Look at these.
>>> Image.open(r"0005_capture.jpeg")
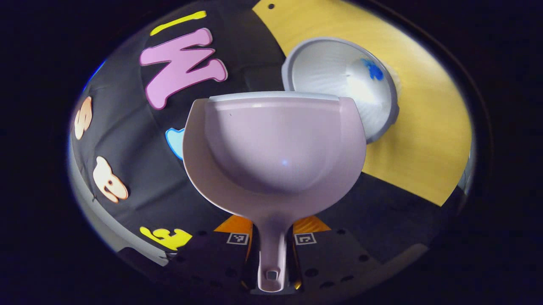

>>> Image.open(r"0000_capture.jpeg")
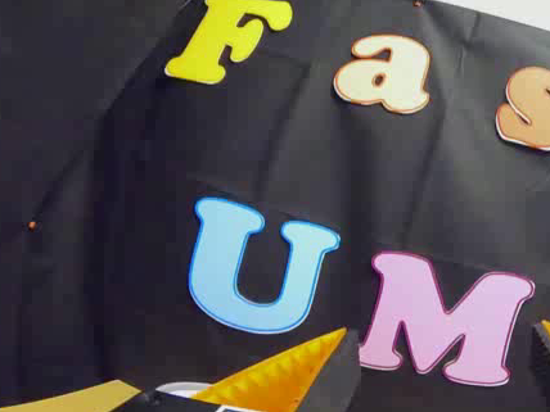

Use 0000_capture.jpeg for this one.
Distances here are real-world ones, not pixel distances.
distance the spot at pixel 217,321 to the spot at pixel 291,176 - 0.360 metres
